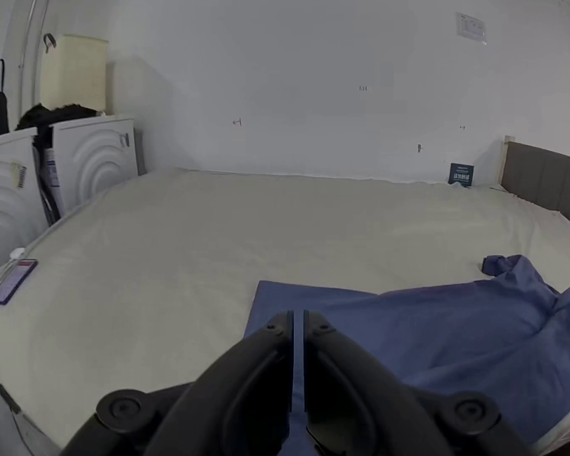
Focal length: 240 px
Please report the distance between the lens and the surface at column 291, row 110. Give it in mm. 1114 mm
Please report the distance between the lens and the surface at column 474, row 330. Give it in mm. 269 mm
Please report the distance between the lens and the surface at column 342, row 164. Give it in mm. 1203 mm
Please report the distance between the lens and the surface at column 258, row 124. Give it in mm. 1162 mm
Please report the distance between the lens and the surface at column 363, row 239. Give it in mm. 533 mm
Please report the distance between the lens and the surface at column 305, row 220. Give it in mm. 631 mm
